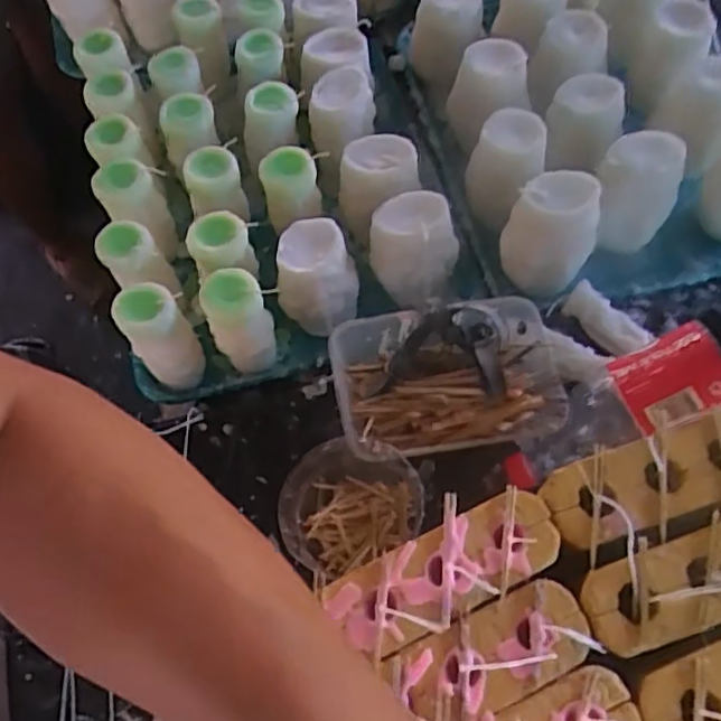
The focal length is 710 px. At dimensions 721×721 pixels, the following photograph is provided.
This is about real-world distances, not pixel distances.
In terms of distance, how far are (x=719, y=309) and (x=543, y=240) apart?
210 millimetres

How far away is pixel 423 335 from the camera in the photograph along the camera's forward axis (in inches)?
22.67

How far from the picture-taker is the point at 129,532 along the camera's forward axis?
251mm

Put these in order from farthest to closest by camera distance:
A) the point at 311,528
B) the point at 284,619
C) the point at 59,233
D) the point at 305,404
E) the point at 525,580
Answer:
the point at 59,233, the point at 305,404, the point at 311,528, the point at 525,580, the point at 284,619

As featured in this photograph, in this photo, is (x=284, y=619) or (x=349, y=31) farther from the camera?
(x=349, y=31)

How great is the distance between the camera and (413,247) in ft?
2.10

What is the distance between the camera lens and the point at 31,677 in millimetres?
538

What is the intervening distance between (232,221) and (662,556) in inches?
17.55

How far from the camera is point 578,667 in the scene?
339mm

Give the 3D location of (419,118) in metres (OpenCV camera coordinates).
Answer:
(0.069, -0.286, 0.832)

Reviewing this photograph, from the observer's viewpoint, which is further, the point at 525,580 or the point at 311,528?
the point at 311,528

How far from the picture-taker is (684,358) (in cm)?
50.2

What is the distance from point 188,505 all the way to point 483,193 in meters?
0.52

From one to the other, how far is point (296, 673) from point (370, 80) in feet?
2.14

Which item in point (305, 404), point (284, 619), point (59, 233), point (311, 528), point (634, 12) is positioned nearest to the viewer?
point (284, 619)

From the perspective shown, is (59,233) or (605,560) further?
(59,233)

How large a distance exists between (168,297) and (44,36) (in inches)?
22.66

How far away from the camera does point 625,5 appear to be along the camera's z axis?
0.75 meters

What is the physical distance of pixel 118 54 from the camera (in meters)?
0.79

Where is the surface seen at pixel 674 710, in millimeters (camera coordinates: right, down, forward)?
(146, 163, 329)

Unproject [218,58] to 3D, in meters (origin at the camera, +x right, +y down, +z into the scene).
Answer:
(-0.168, -0.357, 0.836)

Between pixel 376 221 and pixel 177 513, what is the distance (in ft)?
1.36

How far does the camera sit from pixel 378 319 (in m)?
0.57
